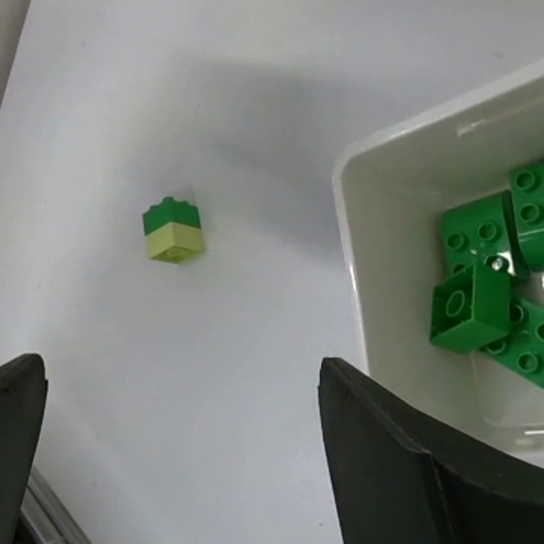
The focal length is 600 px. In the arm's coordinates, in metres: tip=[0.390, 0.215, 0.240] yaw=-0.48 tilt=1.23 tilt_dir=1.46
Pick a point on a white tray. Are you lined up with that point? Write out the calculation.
White tray: at (359, 223)
Spot straight below the gripper: (493, 393)
Offset right in the image ≈ -0.021 m
Offset up in the image ≈ 0.073 m
Image right, in the arm's axes = (cos(yaw), sin(yaw)) = (cos(-0.48), sin(-0.48)) = (0.887, -0.462)
Image up, in the arm's axes = (-sin(yaw), cos(yaw)) = (0.462, 0.887)
Move = offset right × image right + offset up × image up = -0.021 × (0.887, -0.462) + 0.073 × (0.462, 0.887) = (0.015, 0.074) m
Goal = tip + move = (0.390, 0.215) + (0.015, 0.074) = (0.405, 0.289) m
Length of the move = √(0.015² + 0.074²) = 0.076 m
Lined up (within 0.02 m)? 0.076 ≥ 0.02, so no
